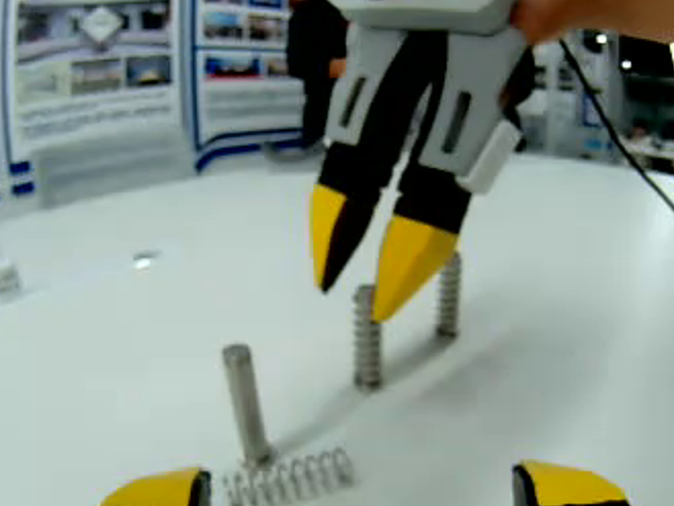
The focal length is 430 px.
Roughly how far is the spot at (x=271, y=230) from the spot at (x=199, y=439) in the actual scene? 386 mm
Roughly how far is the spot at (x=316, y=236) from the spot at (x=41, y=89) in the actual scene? 2062 mm
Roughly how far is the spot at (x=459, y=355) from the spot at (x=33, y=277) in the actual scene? 456 mm
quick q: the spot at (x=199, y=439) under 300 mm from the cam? yes
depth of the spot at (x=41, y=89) 1562 mm
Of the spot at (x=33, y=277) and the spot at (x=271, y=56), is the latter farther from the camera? yes
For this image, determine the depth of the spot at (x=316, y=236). 198 mm
